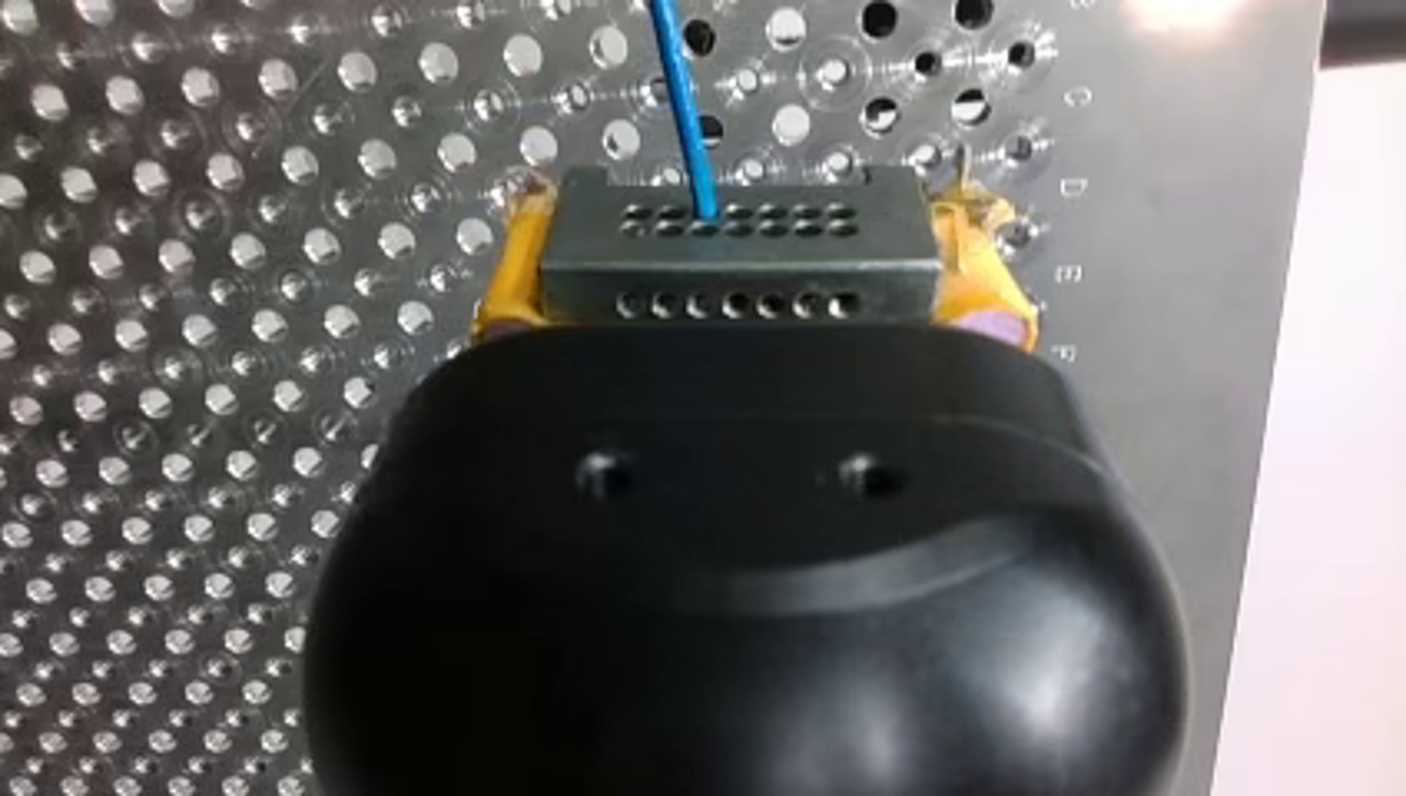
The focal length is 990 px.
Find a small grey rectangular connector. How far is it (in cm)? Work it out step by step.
Position in the image: (817, 253)
Edges: (548, 243), (936, 243)
Size in pixels = 936 − 548 = 388 px
Physical size ≈ 4.8 cm
Distance = focal length × physical size / size in pixels = 990 × 4.8 / 388 = 12.2 cm
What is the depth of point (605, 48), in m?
0.228
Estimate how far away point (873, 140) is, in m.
0.231
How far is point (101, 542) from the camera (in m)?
0.301
